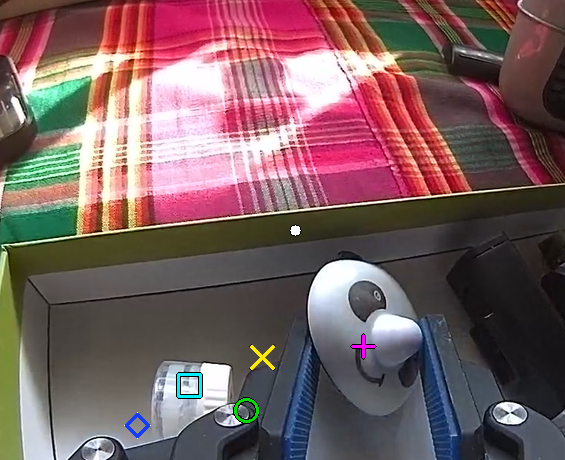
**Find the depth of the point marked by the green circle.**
Approx. 8.2 centimeters

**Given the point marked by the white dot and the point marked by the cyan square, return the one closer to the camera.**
The point marked by the cyan square

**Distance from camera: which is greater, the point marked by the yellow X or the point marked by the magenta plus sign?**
The point marked by the yellow X

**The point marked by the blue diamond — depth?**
Approx. 11.7 centimeters

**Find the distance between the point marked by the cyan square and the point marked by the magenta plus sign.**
Approx. 4.4 centimeters

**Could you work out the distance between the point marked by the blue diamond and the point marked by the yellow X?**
Approx. 4.4 centimeters

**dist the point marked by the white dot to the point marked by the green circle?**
Approx. 5.7 centimeters

